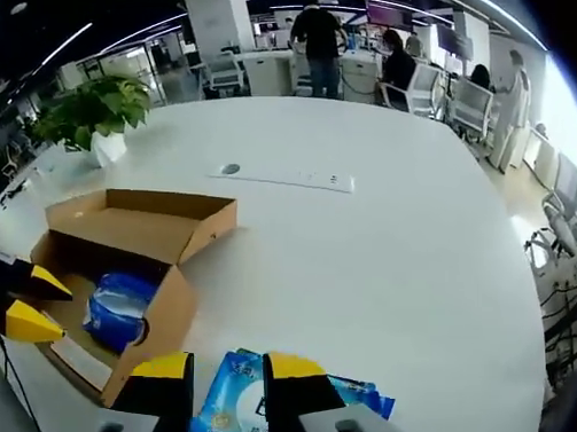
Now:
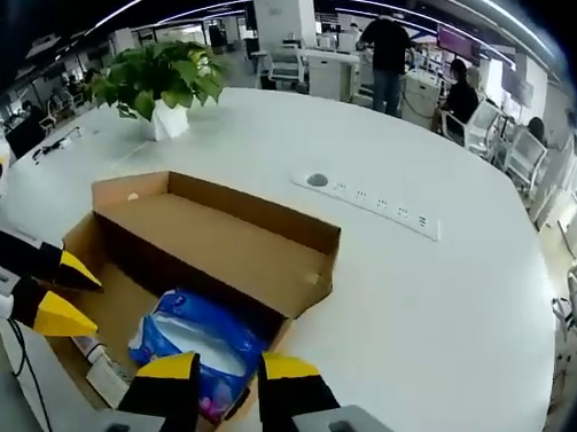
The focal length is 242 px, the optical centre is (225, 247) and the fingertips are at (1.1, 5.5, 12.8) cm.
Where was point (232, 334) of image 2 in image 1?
[145, 291]
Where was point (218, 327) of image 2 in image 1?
[137, 289]
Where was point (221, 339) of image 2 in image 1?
[140, 298]
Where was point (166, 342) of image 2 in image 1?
[105, 310]
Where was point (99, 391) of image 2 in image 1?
[68, 363]
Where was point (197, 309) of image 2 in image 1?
[121, 280]
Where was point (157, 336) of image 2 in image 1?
[99, 308]
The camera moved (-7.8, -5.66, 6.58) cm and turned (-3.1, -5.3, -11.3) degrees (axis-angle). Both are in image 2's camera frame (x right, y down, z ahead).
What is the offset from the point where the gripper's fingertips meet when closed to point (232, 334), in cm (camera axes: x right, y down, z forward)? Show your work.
Same point in image 1: (145, 291)
Lens distortion: small
Corrected for the turn = (145, 291) rotated by (3.1, 5.3, 11.3) degrees = (164, 263)
Disparity in y = 263 − 334 = -71 px
Pixels from centre = 263 − 247 = 16 px
Depth = (focal length × move down − pixels from centre × move ahead) / disparity = (242 × (-5.66) − 16 × 6.58) / (-71) = (-1369.72 − 105.28) / (-71) = -1475 / (-71) = 20.8 cm
Right of the camera ≈ 0.6 cm
Down from the camera ≈ 7.8 cm
From the fingertips = (right, down, depth) − fingertips = (0.6, 7.8, 20.8) − (1.1, 5.5, 12.8) = (-0.5, 2.3, 8.0) cm
Between the fingers? no
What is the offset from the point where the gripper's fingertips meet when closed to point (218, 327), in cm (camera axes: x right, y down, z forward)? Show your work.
Same point in image 1: (137, 289)
Lens distortion: small
Corrected for the turn = (137, 289) rotated by (3.1, 5.3, 11.3) degrees = (157, 259)
Disparity in y = 259 − 327 = -68 px
Pixels from centre = 259 − 247 = 12 px
Depth = (focal length × move down − pixels from centre × move ahead) / disparity = (242 × (-5.66) − 12 × 6.58) / (-68) = (-1369.72 − 78.96) / (-68) = -1448.68 / (-68) = 21.3 cm
Right of the camera ≈ -0.7 cm
Down from the camera ≈ 7.3 cm
From the fingertips = (right, down, depth) − fingertips = (-0.7, 7.3, 21.3) − (1.1, 5.5, 12.8) = (-1.8, 1.8, 8.5) cm
Between the fingers? no
